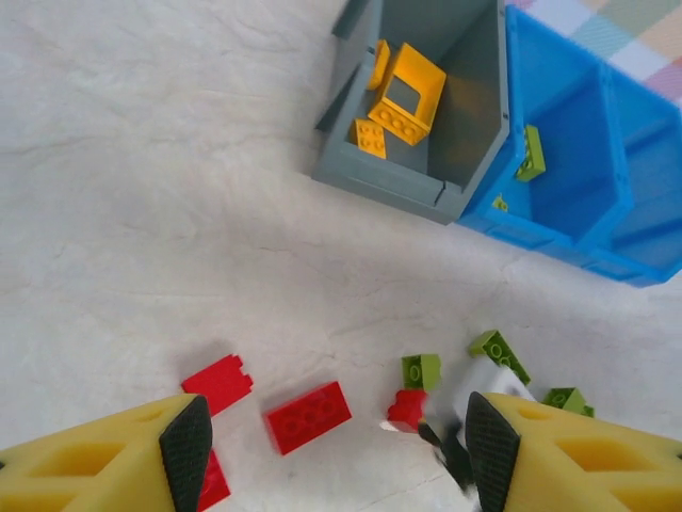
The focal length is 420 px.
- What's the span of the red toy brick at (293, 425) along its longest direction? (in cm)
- approximately 6.4 centimetres
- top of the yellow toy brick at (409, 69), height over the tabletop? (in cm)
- approximately 3.6 centimetres
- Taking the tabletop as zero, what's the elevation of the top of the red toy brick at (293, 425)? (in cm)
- approximately 2.2 centimetres
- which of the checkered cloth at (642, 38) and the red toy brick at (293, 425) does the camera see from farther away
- the checkered cloth
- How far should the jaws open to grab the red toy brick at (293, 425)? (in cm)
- approximately 3.2 centimetres
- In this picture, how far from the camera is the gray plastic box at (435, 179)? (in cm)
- approximately 45.5 centimetres
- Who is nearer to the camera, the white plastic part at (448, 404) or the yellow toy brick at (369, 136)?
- the white plastic part
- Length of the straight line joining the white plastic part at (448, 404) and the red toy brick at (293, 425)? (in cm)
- approximately 16.4 centimetres
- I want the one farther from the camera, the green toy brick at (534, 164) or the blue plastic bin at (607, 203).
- the green toy brick
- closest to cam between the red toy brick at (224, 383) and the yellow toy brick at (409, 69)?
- the red toy brick
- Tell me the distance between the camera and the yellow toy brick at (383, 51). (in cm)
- approximately 45.7 centimetres
